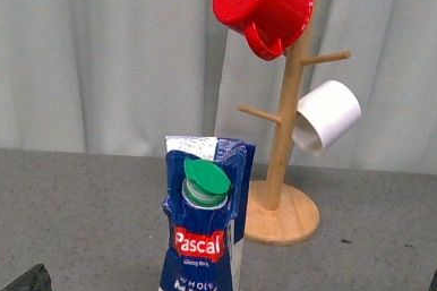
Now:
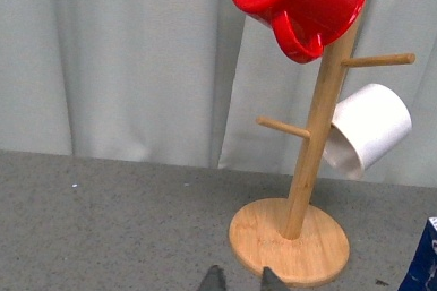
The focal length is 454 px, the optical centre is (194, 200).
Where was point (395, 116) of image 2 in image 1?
[347, 104]
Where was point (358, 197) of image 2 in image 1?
[328, 180]
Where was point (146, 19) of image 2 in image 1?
[147, 36]
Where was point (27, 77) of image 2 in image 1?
[49, 86]
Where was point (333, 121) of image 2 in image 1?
[298, 109]
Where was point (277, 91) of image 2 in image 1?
[256, 91]
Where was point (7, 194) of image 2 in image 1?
[34, 182]
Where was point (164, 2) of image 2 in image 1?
[162, 22]
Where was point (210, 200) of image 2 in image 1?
hidden
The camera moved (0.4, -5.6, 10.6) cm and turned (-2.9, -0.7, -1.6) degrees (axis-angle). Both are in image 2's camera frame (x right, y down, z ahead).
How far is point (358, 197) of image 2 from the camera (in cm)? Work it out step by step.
Match in image 1: (328, 180)
Lens distortion: small
Corrected for the turn = (328, 180) rotated by (2.9, 0.7, 1.6) degrees = (335, 161)
Disparity in y = 161 − 197 = -36 px
Pixels from centre = 161 − 200 = -39 px
Depth = (focal length × move down − pixels from centre × move ahead) / disparity = (454 × (-5.6) − (-39) × 10.6) / (-36) = (-2542.4 − (-413.4)) / (-36) = -2129 / (-36) = 59.1 cm
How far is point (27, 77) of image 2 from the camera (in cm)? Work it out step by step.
Match in image 1: (49, 86)
Lens distortion: small
Corrected for the turn = (49, 86) rotated by (2.9, 0.7, 1.6) degrees = (57, 58)
Disparity in x = 57 − 27 = 30 px
Pixels from centre = 57 − 194 = -137 px
Depth = (focal length × move right − pixels from centre × move ahead) / disparity = (454 × 0.4 − (-137) × 10.6) / 30 = (181.6 − (-1452.2)) / 30 = 1633.8 / 30 = 54.5 cm
